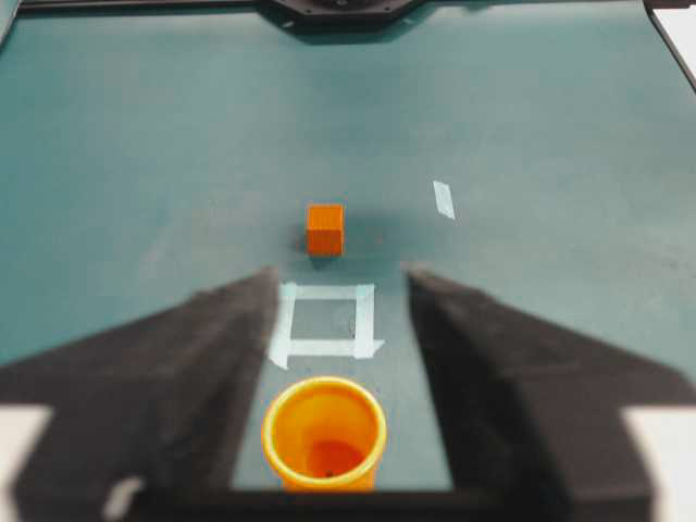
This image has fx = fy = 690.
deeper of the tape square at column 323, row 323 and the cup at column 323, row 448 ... The tape square.
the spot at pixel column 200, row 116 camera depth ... 0.620 meters.
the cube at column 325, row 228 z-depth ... 0.474 meters.
